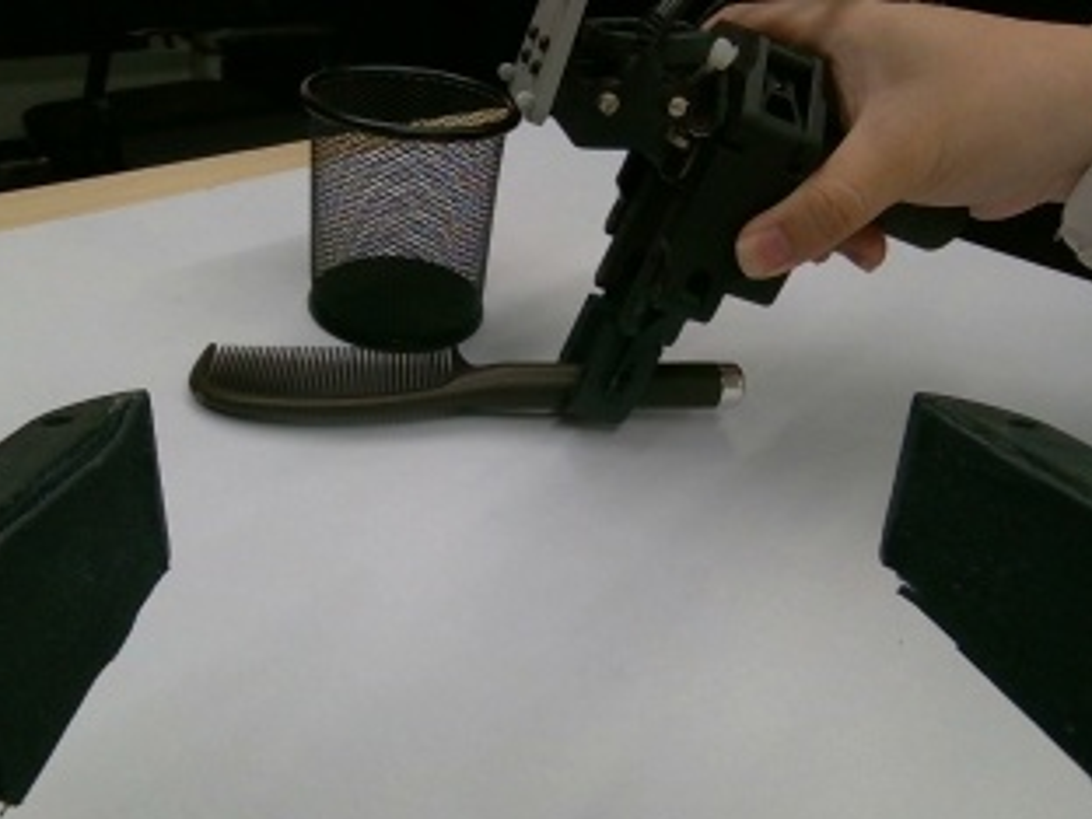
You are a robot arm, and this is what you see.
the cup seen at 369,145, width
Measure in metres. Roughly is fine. 0.07 m
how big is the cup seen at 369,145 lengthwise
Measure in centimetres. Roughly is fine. 13 cm
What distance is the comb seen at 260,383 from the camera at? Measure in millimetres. 298 mm
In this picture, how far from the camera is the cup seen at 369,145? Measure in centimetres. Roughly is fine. 28 cm
